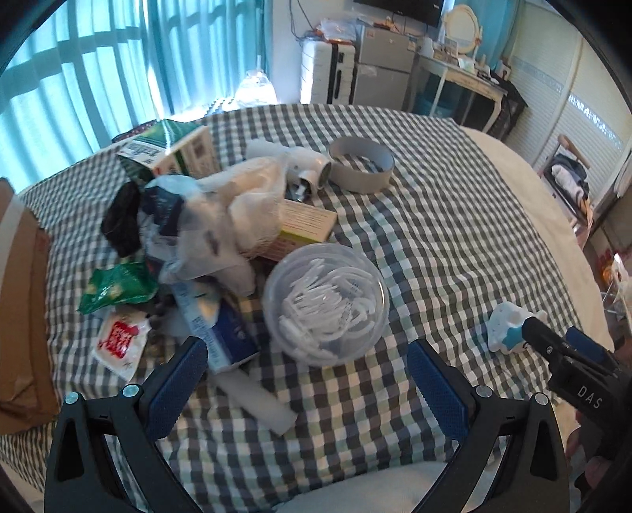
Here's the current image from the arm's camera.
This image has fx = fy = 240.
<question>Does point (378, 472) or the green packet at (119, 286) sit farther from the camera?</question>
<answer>The green packet at (119, 286)</answer>
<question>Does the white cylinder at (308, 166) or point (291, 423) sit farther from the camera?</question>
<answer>The white cylinder at (308, 166)</answer>
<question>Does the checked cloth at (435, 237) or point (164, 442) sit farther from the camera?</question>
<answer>The checked cloth at (435, 237)</answer>
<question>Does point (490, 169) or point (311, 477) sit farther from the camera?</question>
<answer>Point (490, 169)</answer>
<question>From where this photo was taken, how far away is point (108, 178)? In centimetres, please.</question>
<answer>About 25.7 cm</answer>
